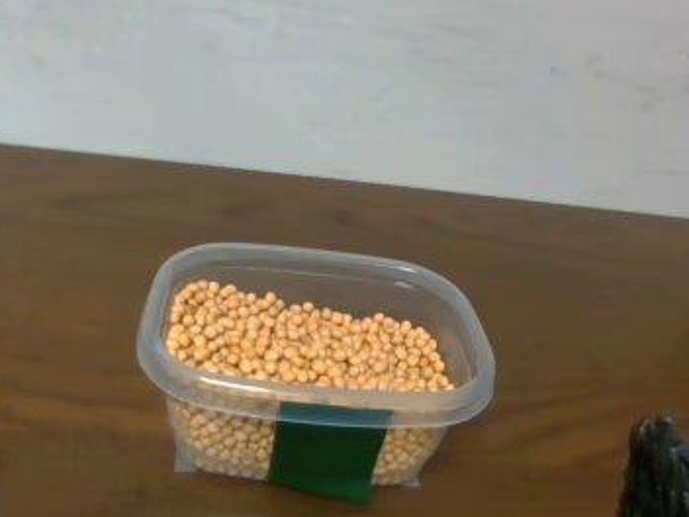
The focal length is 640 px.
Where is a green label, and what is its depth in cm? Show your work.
Pixel: (323, 461)
Edges: (276, 437), (376, 457)
Apparent size = sqrt((376 - 276)^2 + (457 - 437)^2) = 102 px
Actual size ≈ 4.5 cm
Distance from the camera = focal length * actual size / apparent size = 640 * 4.5 / 102 = 28.2 cm
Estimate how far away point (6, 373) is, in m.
0.338
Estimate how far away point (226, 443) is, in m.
0.275
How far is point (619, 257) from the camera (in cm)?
55.3
